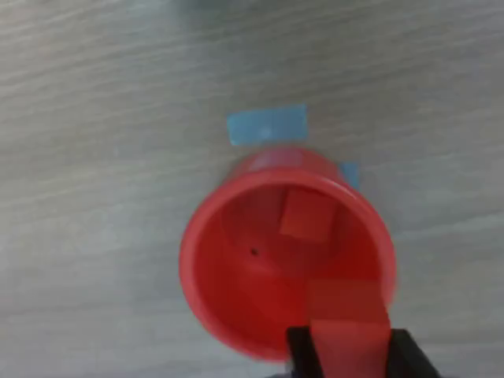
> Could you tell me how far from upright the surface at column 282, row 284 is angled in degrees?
9 degrees
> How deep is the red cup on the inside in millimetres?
67 mm
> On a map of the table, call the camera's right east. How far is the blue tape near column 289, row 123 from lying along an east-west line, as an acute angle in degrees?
7 degrees
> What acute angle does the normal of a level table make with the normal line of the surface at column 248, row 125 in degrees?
0 degrees
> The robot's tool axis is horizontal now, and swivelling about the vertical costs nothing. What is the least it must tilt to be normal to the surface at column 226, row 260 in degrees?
8 degrees
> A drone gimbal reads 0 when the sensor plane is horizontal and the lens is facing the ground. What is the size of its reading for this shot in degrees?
19 degrees
